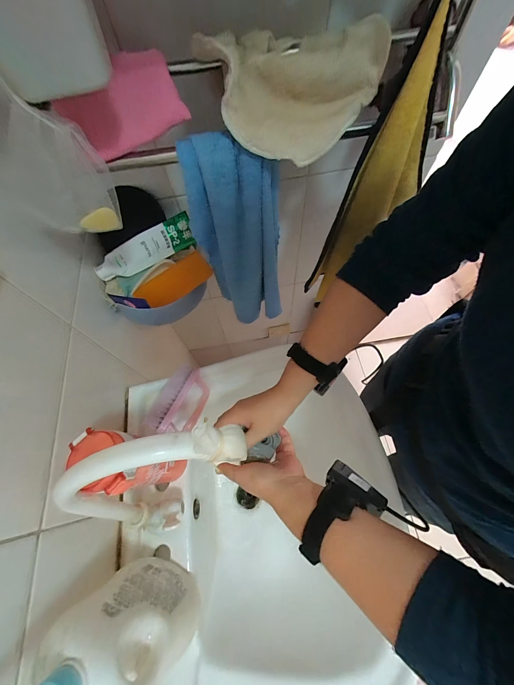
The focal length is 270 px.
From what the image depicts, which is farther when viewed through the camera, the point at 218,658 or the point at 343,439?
the point at 343,439

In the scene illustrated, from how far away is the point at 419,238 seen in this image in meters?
0.28

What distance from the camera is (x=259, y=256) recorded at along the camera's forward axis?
0.45 m

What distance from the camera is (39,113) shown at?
0.23 metres

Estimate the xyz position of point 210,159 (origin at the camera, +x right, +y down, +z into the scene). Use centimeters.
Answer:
(-5.3, -20.9, 30.8)

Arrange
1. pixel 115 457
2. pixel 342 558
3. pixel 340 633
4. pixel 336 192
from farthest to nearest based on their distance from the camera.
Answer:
pixel 336 192 > pixel 340 633 > pixel 342 558 > pixel 115 457

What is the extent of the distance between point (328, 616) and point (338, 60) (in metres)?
0.74

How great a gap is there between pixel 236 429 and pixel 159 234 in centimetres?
38.5

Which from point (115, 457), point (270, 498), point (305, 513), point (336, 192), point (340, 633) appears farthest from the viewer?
point (336, 192)

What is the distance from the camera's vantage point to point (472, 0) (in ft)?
0.93

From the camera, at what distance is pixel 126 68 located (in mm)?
274

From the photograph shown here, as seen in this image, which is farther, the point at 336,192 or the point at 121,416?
the point at 336,192

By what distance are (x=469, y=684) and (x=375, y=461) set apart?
331 mm

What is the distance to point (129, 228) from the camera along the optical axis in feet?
1.54

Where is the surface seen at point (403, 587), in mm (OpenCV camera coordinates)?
(112, 188, 207)

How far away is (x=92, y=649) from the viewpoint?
23.7 centimetres

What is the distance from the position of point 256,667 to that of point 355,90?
73.2 centimetres

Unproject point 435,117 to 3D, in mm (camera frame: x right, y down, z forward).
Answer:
(212, -268, 322)

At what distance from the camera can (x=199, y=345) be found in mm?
1068

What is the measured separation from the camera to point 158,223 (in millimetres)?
474

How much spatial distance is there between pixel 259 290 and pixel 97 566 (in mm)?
481

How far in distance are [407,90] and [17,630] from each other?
0.65 m
